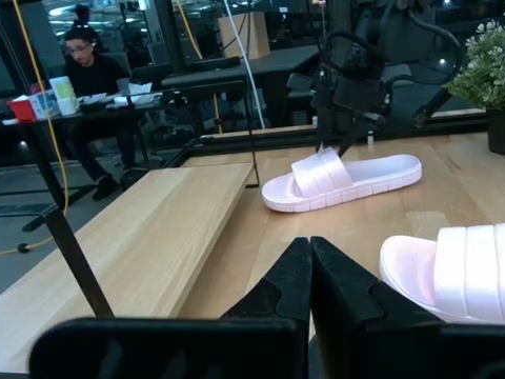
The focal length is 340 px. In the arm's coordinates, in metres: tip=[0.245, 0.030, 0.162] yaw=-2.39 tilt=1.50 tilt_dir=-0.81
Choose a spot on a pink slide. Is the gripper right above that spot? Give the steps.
Pink slide: at (325, 182)
Spot straight below the gripper: below the image
Error right in the image ≈ 0.039 m
Error up in the image ≈ 0.381 m
Image right, in the arm's axes = (cos(yaw), sin(yaw)) = (cos(-2.39), sin(-2.39)) = (-0.731, -0.683)
Image up, in the arm's axes = (-sin(yaw), cos(yaw)) = (0.683, -0.731)
Move = error right * image right + error up * image up = 0.039 * (-0.731, -0.683) + 0.381 * (0.683, -0.731) = (0.232, -0.305) m
Goal = tip + move = (0.245, 0.030) + (0.232, -0.305) = (0.477, -0.275) m
Length of the move = sqrt(0.232^2 + (-0.305)^2) = 0.383 m
Lined up (within 0.02 m)? 0.383 >= 0.02, so no
